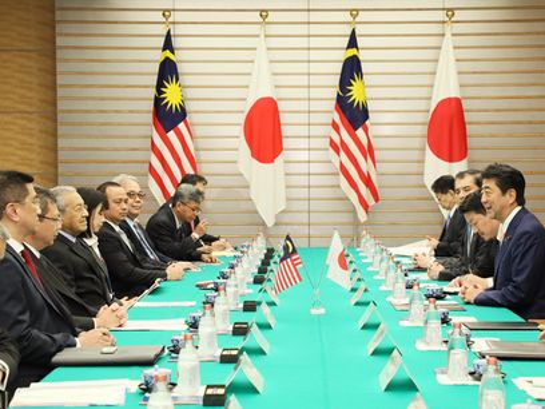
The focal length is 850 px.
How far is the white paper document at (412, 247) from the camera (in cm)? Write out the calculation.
Opposite edges: (390, 253), (428, 245)
Physical size: about 36.4 cm
Size in pixels = sqrt((428 - 390)^2 + (253 - 245)^2) = 39 px
Depth = focal length * physical size / size in pixels = 850 * 36.4 / 39 = 793.3 cm
